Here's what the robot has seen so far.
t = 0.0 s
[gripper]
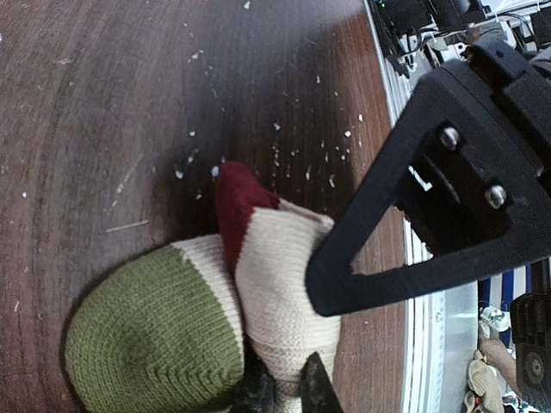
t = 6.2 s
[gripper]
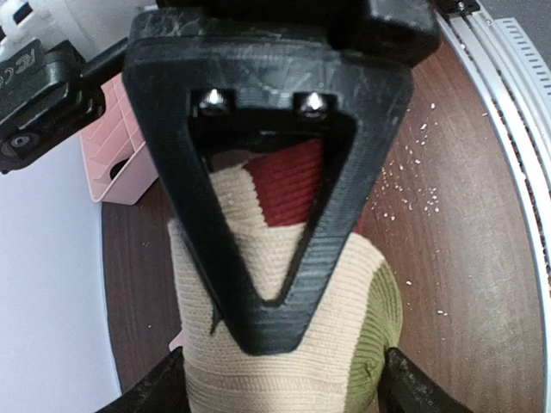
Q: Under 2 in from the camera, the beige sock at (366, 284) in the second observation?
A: no
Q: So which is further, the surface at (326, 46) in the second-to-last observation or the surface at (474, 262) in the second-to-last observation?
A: the surface at (326, 46) in the second-to-last observation
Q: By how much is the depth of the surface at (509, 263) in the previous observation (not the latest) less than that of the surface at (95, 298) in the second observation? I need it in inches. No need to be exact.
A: 17 in
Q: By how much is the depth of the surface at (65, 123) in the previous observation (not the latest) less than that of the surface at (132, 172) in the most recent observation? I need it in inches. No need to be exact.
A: 14 in
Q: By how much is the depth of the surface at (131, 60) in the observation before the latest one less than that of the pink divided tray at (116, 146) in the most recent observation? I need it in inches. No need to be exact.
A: 17 in
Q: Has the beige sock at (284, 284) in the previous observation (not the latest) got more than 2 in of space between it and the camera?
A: yes
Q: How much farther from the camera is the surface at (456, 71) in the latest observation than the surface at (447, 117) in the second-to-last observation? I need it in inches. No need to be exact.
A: 9 in
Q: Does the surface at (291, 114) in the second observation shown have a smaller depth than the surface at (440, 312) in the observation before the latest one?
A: yes
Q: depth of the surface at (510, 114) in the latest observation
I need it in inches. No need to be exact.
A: 11 in
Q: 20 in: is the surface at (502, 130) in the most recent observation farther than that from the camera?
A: no
